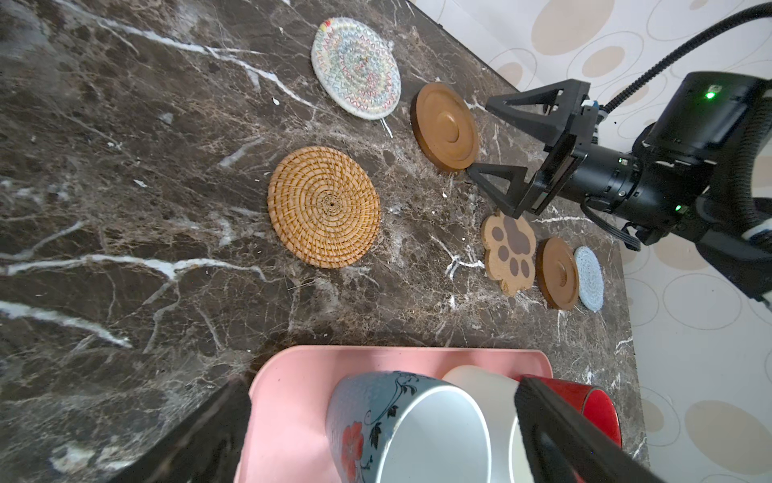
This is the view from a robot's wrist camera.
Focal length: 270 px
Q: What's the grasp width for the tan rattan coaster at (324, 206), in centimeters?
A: about 10.4 centimeters
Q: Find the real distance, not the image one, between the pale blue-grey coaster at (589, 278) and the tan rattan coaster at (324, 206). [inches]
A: about 19.9 inches
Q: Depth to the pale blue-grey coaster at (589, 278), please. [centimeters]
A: about 49.3 centimeters
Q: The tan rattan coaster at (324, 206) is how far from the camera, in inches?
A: about 9.6 inches
